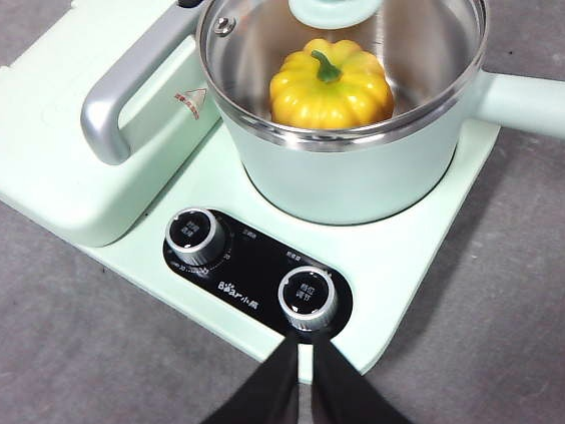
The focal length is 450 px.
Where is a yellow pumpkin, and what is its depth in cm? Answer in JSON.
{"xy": [331, 84], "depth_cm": 27.9}
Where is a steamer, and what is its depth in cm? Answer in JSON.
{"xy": [361, 165], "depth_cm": 23.4}
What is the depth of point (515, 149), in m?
0.366
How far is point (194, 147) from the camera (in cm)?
33.1
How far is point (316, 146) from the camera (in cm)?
22.1
